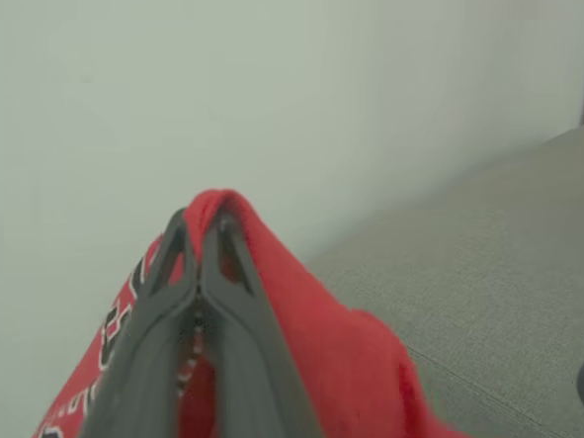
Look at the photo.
Estimate the distance between the camera and the spot at column 491, row 375.
Options: 307 mm | 193 mm | 488 mm | 122 mm
488 mm
Estimate the distance between the camera and the spot at column 363, row 97.
Options: 839 mm | 2364 mm | 1409 mm
839 mm
Estimate the distance between the camera and the spot at column 176, row 131.
Options: 345 mm | 606 mm
606 mm
Estimate the distance between the camera and the spot at column 272, row 131.
Options: 405 mm | 721 mm
721 mm
